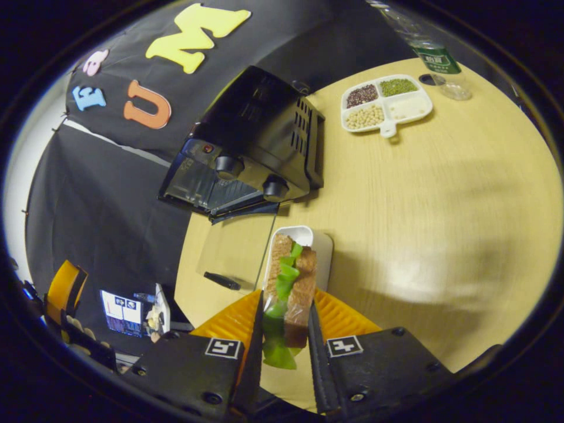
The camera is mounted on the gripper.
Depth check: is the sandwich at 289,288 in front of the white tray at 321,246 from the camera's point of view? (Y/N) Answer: Y.
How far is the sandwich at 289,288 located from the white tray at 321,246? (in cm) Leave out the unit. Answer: 10.1
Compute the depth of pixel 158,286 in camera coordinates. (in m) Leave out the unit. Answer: 1.151
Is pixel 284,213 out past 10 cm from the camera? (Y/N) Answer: Y.
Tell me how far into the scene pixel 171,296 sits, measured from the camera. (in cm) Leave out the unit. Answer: 115.1
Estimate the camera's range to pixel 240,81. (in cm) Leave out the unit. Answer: 20.9
